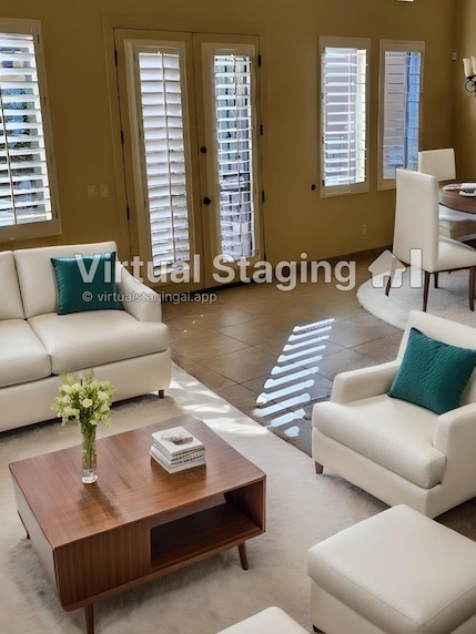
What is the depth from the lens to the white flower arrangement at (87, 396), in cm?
273.0
